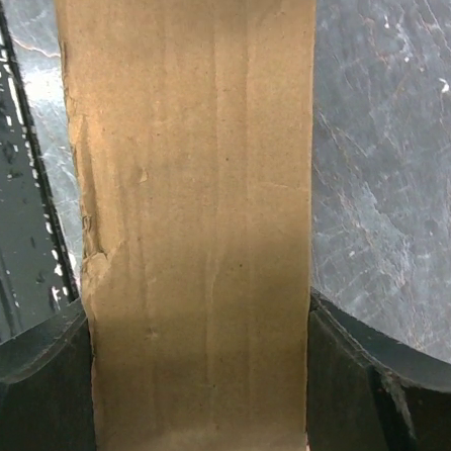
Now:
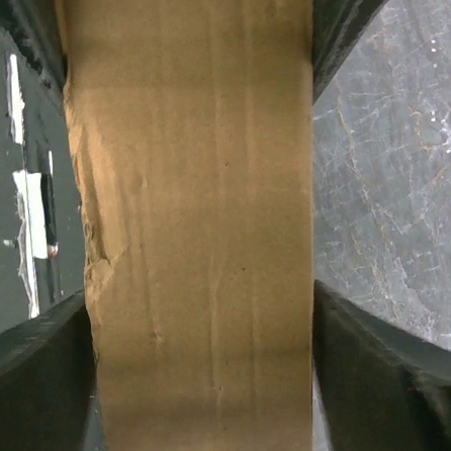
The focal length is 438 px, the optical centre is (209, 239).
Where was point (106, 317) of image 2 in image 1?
moved
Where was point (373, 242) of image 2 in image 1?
[337, 169]
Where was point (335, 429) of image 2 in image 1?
on the gripper
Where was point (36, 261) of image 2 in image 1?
out of view
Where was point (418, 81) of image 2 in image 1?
out of view
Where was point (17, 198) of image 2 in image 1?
out of view
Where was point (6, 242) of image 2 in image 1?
out of view
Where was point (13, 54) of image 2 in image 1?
out of view
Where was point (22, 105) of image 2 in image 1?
out of view
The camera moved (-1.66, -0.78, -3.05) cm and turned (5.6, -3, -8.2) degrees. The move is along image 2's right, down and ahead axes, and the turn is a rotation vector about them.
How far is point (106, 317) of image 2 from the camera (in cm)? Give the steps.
Same point in image 1: it moved, so can't triangulate
Estimated depth ≈ 11.7 cm
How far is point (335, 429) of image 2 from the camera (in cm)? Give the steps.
Same point in image 1: it moves with the camera, so can't triangulate
Estimated depth ≈ 11.7 cm
